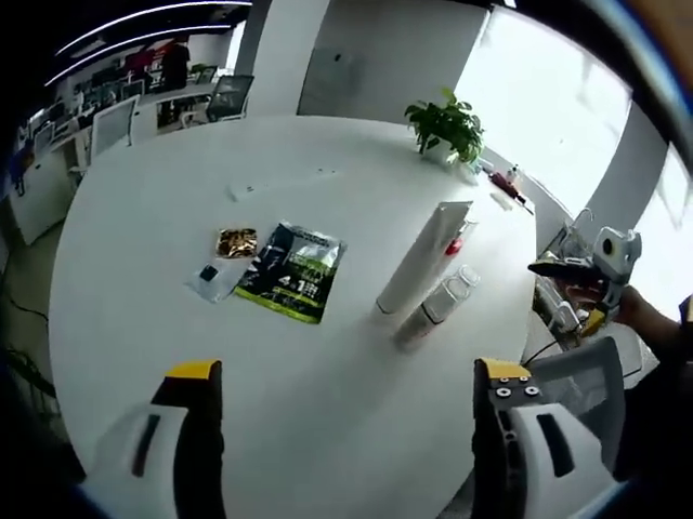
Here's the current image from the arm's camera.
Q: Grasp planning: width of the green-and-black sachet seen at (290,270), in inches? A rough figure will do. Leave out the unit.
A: 4
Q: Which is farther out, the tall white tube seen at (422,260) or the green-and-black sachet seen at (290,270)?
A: green-and-black sachet
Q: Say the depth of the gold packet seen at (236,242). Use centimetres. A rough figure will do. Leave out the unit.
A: 31
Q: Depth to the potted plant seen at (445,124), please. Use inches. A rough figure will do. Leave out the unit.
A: 30
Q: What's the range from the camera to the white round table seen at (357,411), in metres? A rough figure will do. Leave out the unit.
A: 0.21
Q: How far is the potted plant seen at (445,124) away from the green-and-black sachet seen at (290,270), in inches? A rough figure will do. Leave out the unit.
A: 34
